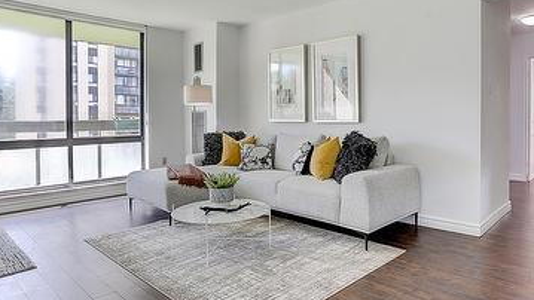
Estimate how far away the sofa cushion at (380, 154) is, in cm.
365.6
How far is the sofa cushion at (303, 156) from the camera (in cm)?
396.1
